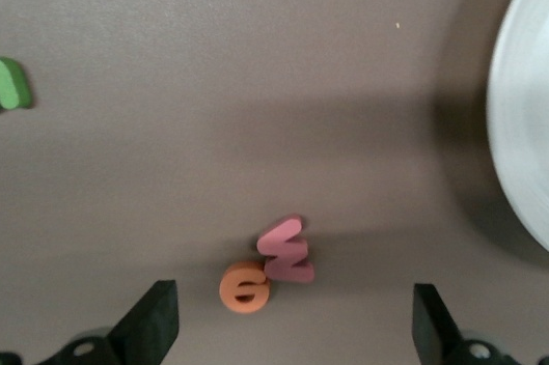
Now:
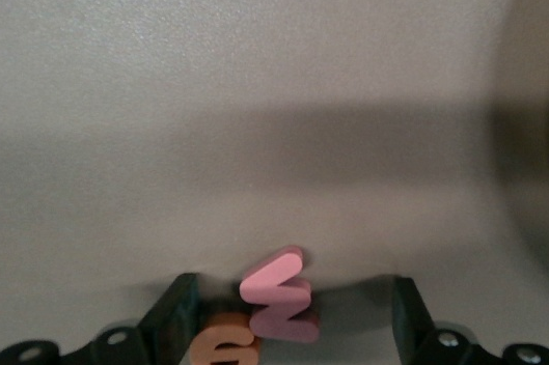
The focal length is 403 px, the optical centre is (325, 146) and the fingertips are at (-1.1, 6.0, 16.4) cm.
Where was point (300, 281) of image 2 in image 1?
[299, 239]
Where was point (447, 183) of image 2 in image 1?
[402, 159]
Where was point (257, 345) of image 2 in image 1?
[268, 283]
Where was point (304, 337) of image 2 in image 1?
[303, 278]
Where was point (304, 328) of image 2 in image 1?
[303, 271]
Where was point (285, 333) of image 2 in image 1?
[289, 276]
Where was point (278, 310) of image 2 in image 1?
[284, 260]
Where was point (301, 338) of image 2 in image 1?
[301, 279]
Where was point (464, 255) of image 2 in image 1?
[415, 214]
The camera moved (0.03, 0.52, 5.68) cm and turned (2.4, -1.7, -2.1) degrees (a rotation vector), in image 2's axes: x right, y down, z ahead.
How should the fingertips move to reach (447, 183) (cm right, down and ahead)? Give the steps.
In image 1: (402, 159)
Lens distortion: small
Without the rotation = (402, 159) rotated by (-2.4, 1.7, 2.1) degrees = (414, 179)
Disparity in x = 414 − 447 = -33 px
Pixels from centre = 414 − 325 = 89 px
Depth = (focal length × move right − pixels from centre × move ahead) ÷ disparity = (403 × 0.03 − 89 × 5.68) ÷ (-33) = (12.09 − 505.52) ÷ (-33) = -493.43 ÷ (-33) = 15.0 cm
Right of the camera = (x − centre x) × depth ÷ focal length = (447 − 325) × 15.0 ÷ 403 = 4.5 cm
Down from the camera = (y − centre y) × depth ÷ focal length = (183 − 146) × 15.0 ÷ 403 = 1.4 cm
From the fingertips = (right, down, depth) − fingertips = (4.5, 1.4, 15.0) − (-1.1, 6.0, 16.4) = (5.6, -4.6, -1.4) cm
Would closing now pinch that exact spot? no
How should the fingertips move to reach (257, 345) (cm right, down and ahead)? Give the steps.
In image 1: (268, 283)
Lens distortion: small
Without the rotation = (268, 283) rotated by (-2.4, 1.7, 2.1) degrees = (274, 300)
Disparity in y = 300 − 345 = -45 px
Pixels from centre = 300 − 146 = 154 px
Depth = (focal length × move down − pixels from centre × move ahead) ÷ disparity = (403 × 0.52 − 154 × 5.68) ÷ (-45) = (209.56 − 874.72) ÷ (-45) = -665.16 ÷ (-45) = 14.8 cm
Right of the camera = (x − centre x) × depth ÷ focal length = (257 − 325) × 14.8 ÷ 403 = -2.5 cm
Down from the camera = (y − centre y) × depth ÷ focal length = (345 − 146) × 14.8 ÷ 403 = 7.3 cm
From the fingertips = (right, down, depth) − fingertips = (-2.5, 7.3, 14.8) − (-1.1, 6.0, 16.4) = (-1.4, 1.3, -1.6) cm
Would closing now pinch that exact spot? maybe
